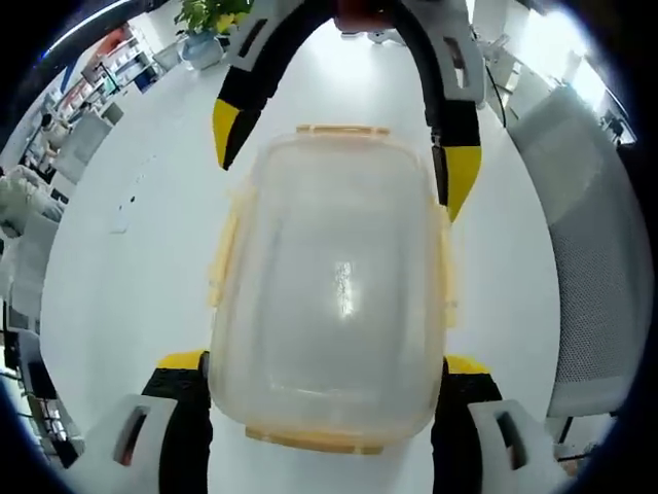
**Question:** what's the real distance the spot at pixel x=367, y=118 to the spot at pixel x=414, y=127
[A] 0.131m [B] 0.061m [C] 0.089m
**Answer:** B

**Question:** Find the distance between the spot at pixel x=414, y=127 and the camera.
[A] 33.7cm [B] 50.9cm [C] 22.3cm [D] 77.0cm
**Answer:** C

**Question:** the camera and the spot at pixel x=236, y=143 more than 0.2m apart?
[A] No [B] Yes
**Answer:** A

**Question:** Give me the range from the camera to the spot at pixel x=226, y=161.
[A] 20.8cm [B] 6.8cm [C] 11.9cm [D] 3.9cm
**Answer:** C

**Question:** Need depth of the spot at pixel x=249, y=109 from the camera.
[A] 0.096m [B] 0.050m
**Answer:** A

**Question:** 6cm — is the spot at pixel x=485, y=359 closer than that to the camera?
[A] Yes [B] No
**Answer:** B

